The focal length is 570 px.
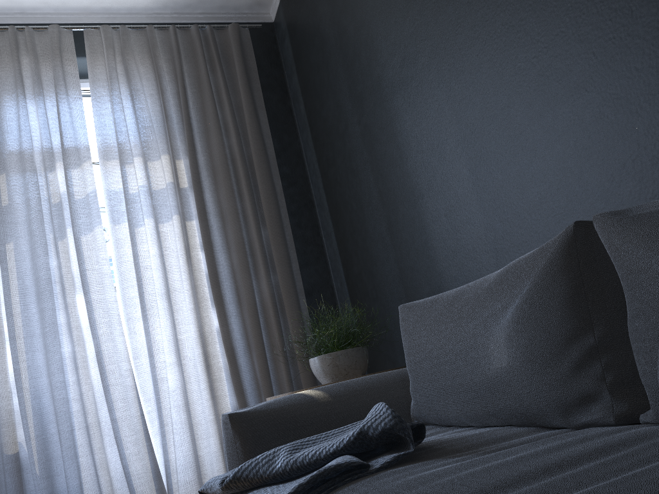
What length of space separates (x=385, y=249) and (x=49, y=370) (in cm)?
163

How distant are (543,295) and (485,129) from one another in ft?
2.70

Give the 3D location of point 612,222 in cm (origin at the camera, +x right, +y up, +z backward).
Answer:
(48, 6, -97)

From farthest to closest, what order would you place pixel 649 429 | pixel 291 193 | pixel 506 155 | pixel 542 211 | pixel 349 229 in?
pixel 291 193
pixel 349 229
pixel 506 155
pixel 542 211
pixel 649 429

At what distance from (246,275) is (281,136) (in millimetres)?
1005

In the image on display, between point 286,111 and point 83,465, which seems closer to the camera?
point 83,465

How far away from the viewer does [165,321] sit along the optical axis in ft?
9.34

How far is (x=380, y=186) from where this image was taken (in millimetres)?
2573

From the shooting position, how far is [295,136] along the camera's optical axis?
354 cm

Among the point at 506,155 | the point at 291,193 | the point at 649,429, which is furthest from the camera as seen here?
the point at 291,193

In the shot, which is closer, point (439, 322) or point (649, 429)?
point (649, 429)

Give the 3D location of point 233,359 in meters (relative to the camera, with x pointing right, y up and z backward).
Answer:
(-0.48, -0.52, -2.84)

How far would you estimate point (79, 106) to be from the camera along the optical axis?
9.95 feet

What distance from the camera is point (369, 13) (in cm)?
243

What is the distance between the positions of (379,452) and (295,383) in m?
1.75

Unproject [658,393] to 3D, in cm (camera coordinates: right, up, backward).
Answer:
(49, -21, -86)

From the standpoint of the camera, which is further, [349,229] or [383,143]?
[349,229]

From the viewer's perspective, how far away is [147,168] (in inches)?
118

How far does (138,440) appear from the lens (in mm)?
2604

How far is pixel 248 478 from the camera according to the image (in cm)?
133

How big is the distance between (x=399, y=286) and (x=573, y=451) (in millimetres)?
1675

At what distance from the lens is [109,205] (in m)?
2.92

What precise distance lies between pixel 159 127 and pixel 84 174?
479 mm
